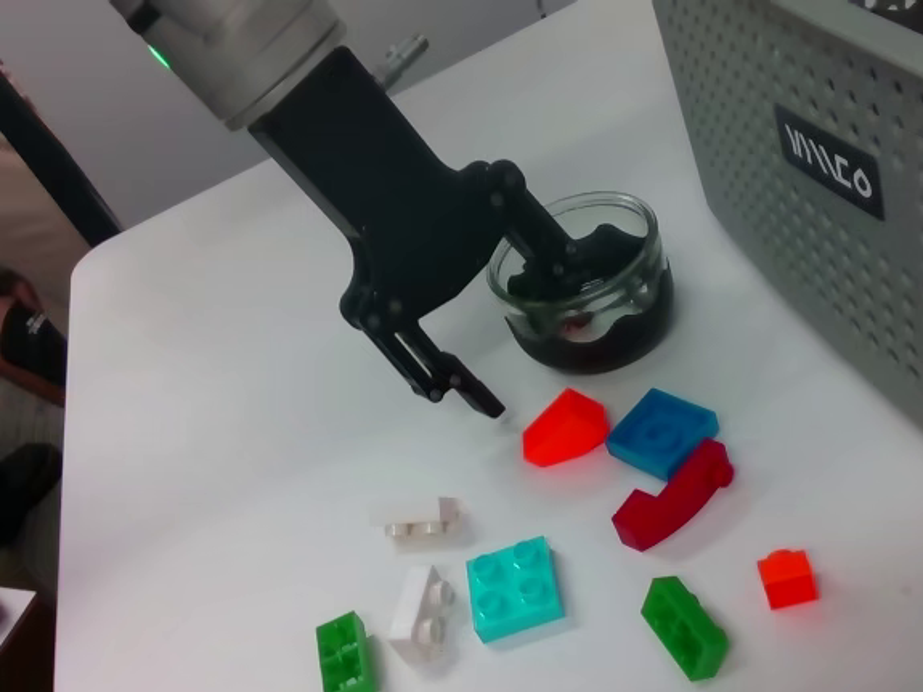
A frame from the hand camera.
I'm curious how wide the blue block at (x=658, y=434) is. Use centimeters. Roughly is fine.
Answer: 3 cm
